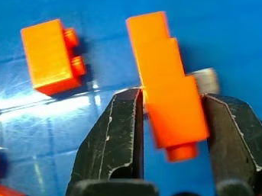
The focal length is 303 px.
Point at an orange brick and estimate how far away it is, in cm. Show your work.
Location: (166, 91)
Edge pixels: (142, 91), (195, 80)
Apparent size = √((195 − 142)² + (91 − 80)²) = 54 px
Real size ≈ 1.9 cm
Depth = focal length × real size / apparent size = 303 × 1.9 / 54 = 10.7 cm
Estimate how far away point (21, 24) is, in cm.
15.5
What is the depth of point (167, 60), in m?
0.11
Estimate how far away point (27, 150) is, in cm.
14.0
